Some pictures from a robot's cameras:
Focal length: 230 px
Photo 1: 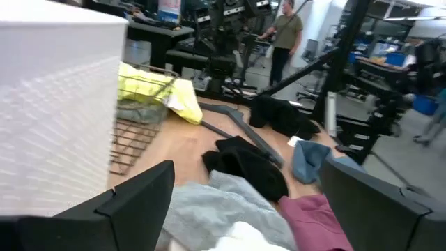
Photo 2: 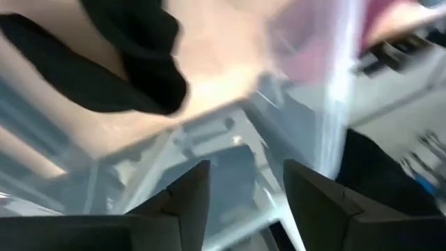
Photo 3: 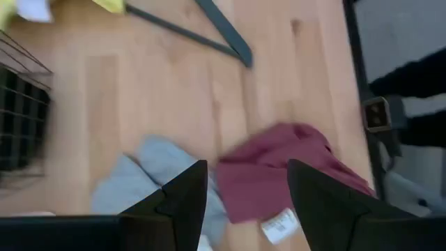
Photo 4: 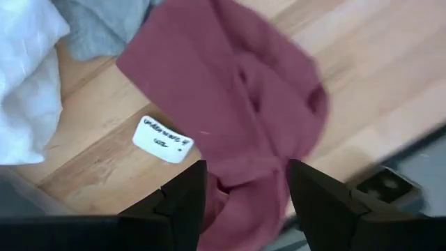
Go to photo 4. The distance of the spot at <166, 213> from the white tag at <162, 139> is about 150 millimeters.
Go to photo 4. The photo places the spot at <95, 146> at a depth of 210 millimeters.
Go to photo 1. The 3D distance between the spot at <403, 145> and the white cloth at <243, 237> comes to 4153 millimeters.
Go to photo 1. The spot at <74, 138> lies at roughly 155 millimeters from the camera.
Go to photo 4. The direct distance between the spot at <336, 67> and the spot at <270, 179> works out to 117 millimeters.
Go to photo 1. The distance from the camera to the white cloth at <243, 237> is 240 millimeters.
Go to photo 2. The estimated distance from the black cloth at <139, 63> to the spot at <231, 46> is 94 millimeters.
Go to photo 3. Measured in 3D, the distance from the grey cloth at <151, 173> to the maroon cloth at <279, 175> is 171 millimeters.
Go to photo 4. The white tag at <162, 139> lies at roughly 203 millimeters from the camera.
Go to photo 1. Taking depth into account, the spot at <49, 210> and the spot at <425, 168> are 3769 millimeters apart.
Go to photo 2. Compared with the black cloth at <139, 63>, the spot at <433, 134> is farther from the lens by 3329 millimeters.
